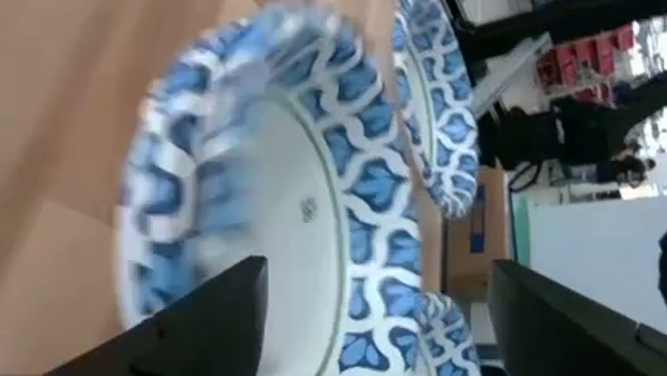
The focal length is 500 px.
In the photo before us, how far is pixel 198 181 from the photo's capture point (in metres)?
0.140

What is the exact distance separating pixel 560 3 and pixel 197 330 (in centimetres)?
54.8

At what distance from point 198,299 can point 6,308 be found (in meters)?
0.094

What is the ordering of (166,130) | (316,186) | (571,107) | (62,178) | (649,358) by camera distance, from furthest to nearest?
(571,107)
(316,186)
(62,178)
(166,130)
(649,358)

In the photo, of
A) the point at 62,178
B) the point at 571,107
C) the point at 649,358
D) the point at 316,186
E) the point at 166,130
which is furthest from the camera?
the point at 571,107

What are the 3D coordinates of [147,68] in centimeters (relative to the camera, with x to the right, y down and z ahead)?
(-7.2, -4.6, 19.7)

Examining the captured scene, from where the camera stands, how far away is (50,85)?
16.1 cm

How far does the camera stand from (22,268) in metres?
0.146

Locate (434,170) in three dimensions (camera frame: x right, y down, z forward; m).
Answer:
(0.090, -0.015, 0.446)

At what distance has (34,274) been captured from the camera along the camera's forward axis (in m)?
0.149

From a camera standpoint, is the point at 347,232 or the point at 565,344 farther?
the point at 347,232

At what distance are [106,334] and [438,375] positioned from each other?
0.905 ft

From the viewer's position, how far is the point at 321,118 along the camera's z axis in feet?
0.793

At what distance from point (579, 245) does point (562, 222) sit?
0.720ft

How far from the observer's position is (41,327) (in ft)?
0.488

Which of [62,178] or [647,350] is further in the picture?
[62,178]

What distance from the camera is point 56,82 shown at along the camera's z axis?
16.4 cm

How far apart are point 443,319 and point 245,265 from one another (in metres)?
0.273

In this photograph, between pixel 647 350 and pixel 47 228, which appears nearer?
pixel 647 350

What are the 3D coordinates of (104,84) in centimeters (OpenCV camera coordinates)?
(-8.1, -3.7, 17.9)

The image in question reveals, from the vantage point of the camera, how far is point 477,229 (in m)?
3.012

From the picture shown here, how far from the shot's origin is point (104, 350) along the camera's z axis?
2.54 inches

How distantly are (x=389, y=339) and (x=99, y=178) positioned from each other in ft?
0.475
